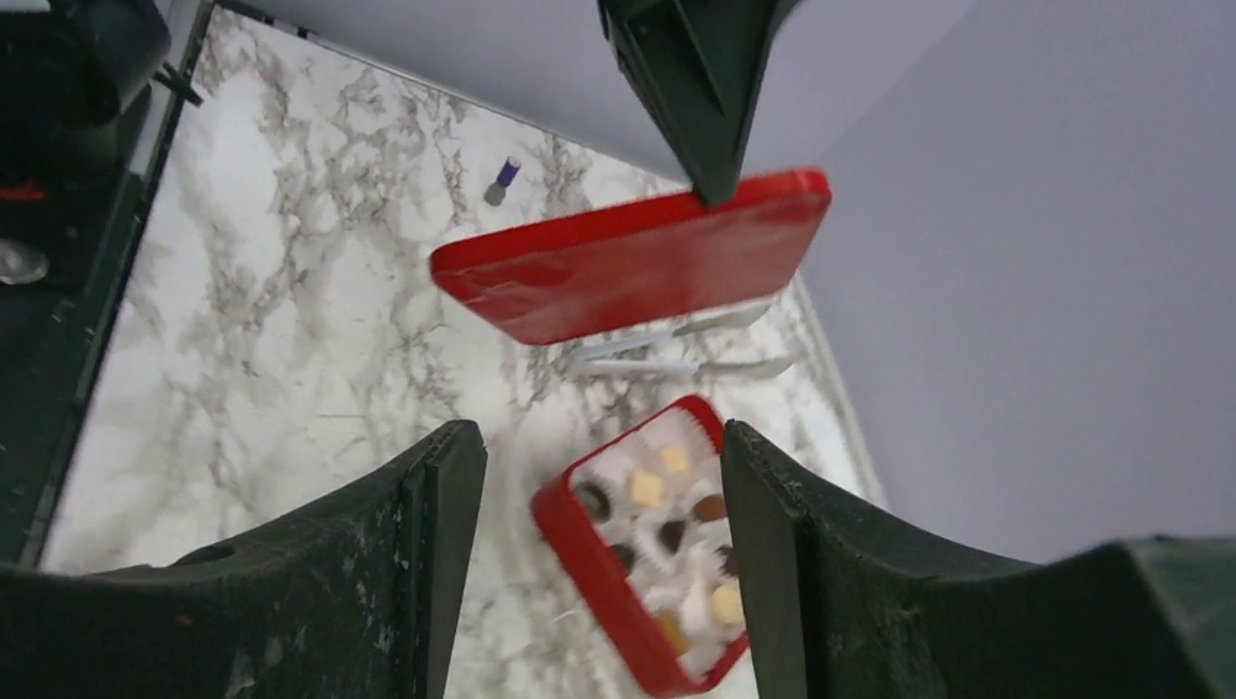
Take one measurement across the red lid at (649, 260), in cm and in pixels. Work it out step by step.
Real size ≈ 17.1 cm
Endpoints: (461, 301), (820, 223)
Size in the image = √((820 - 461)² + (301 - 223)²) = 367 px
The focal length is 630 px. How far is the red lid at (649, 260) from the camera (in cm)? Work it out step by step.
Distance from the camera = focal length × real size / size in the image = 630 × 17.1 / 367 = 29.4 cm
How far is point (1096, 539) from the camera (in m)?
0.562
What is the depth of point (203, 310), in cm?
42.7
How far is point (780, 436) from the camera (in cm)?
69.9
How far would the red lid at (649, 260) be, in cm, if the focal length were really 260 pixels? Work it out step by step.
Distance from the camera = focal length × real size / size in the image = 260 × 17.1 / 367 = 12.1 cm
